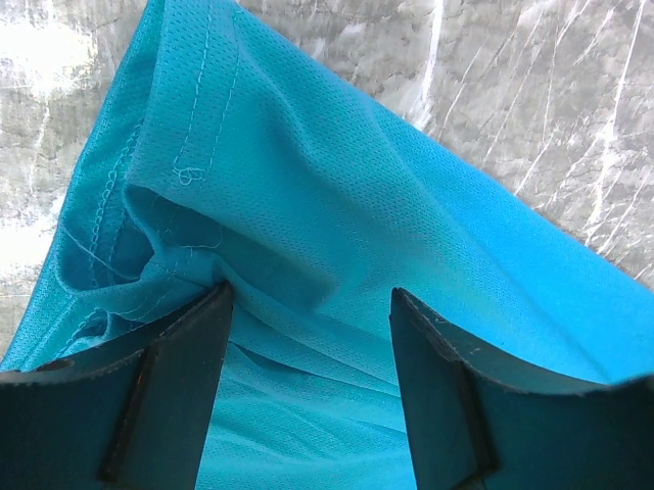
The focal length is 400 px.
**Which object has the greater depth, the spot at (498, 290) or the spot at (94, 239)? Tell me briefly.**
The spot at (498, 290), by depth.

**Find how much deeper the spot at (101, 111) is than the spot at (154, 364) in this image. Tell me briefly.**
2.7 centimeters more distance.

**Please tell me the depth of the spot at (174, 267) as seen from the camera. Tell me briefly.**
Estimated at 12.9 centimeters.

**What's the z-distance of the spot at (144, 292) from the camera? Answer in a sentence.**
Its depth is about 12.6 centimeters.

